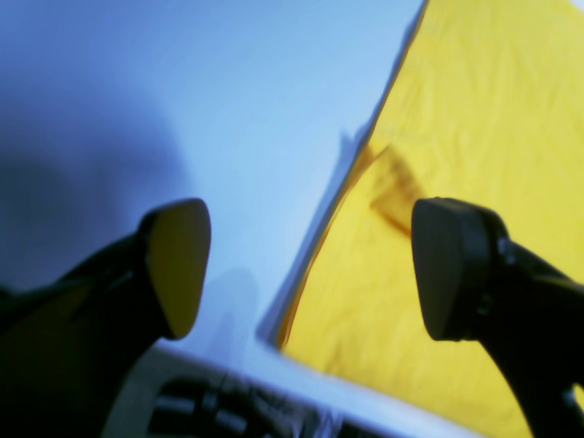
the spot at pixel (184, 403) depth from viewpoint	0.197 m
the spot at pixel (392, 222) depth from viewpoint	0.231 m
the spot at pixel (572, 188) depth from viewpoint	0.263 m
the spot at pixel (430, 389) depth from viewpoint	0.216 m
